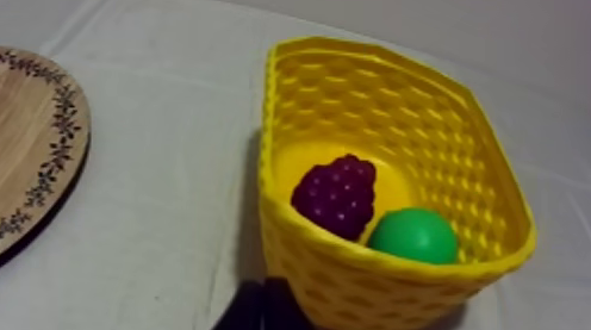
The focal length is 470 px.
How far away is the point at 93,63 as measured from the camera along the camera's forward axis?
0.432 m

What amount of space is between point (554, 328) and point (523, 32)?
1.462ft

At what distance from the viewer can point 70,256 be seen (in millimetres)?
277

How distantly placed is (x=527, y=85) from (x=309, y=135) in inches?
17.21

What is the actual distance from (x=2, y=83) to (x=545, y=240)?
549 millimetres

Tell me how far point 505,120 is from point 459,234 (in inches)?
11.50

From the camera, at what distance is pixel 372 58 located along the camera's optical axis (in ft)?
1.229

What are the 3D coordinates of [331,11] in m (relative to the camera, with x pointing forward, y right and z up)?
(0.603, 0.050, 0.208)

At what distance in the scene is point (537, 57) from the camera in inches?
24.68

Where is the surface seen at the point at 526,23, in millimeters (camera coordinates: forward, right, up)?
(597, 338, 211)

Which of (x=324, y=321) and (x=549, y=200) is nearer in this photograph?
(x=324, y=321)

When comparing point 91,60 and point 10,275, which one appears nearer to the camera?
point 10,275

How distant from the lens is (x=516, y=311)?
0.337 meters

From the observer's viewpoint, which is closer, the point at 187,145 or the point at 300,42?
the point at 300,42

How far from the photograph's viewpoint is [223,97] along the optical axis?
0.440m

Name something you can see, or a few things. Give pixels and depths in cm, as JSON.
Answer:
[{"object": "yellow basket", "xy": [462, 178], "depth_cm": 35.2}, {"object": "green round fruit", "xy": [412, 236], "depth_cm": 28.3}]

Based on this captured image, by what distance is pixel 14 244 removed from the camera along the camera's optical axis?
0.269 m

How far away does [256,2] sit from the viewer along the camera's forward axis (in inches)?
23.42
